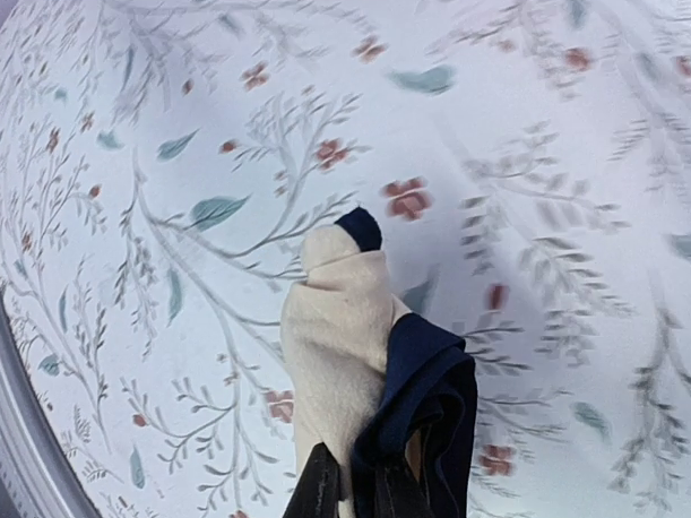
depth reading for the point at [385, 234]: 6 in.
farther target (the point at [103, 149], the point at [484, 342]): The point at [103, 149].
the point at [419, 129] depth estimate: 5 in.
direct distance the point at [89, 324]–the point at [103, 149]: 4 in.
